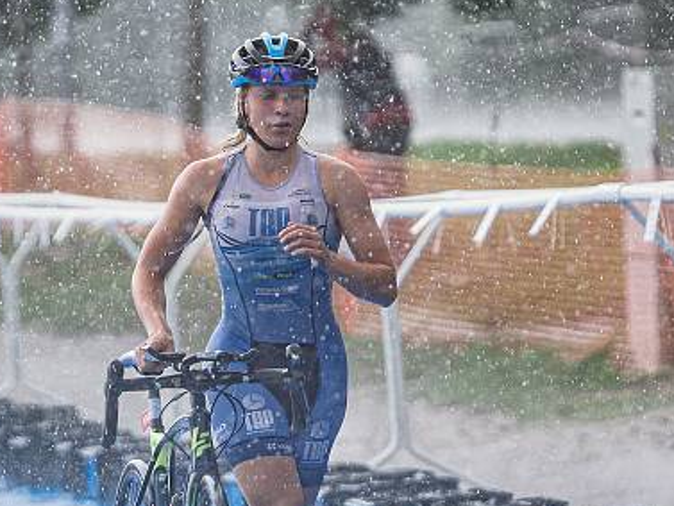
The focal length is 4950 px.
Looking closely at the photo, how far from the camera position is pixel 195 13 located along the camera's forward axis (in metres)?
68.9

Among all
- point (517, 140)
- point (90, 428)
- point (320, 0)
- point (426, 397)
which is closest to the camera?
point (90, 428)

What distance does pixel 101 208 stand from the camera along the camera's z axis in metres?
26.6

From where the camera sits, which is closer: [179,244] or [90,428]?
[179,244]

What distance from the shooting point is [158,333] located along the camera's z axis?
1328 cm

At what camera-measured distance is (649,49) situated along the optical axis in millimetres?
72605

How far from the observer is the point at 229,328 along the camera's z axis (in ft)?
46.1

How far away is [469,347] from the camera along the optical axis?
4111cm

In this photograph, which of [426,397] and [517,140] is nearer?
[426,397]

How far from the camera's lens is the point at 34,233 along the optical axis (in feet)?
96.0

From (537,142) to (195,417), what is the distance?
55.9 m

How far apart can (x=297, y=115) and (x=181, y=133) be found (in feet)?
162

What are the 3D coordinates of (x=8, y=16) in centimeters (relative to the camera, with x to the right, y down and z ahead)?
(-482, -346, 7257)

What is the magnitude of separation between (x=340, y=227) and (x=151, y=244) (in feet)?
1.80

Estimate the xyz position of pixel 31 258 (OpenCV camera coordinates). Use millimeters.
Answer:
(-3934, 69, 63668)

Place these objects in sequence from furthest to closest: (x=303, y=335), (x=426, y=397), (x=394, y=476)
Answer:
(x=426, y=397)
(x=394, y=476)
(x=303, y=335)

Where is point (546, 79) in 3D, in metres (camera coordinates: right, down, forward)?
(3.09, -2.56, 73.07)

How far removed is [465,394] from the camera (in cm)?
3845

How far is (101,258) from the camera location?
61.2 metres

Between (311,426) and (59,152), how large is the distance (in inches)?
2024

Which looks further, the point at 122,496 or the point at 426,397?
the point at 426,397

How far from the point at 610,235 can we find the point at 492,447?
550 cm

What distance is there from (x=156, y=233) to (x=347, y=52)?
42.9 metres
